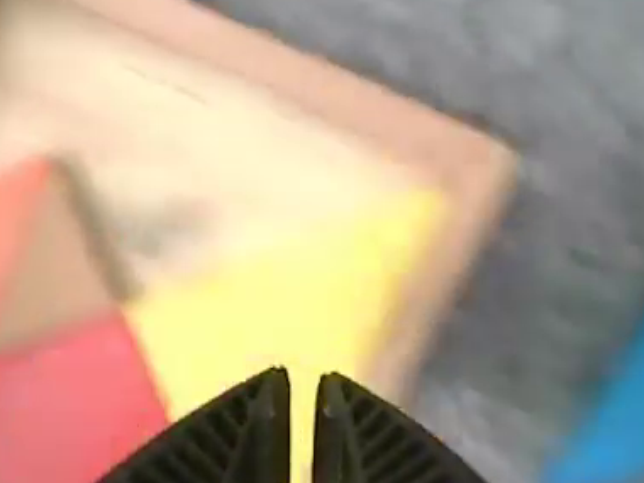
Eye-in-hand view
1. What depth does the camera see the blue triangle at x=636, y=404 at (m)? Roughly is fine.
Looks like 0.16 m.
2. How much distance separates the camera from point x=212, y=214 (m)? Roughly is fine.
About 0.16 m.
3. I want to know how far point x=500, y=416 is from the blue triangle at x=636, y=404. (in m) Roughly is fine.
Around 0.03 m.
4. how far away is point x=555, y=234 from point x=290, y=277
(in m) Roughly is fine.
Just about 0.06 m.
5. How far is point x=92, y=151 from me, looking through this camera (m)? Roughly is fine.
Close to 0.16 m.
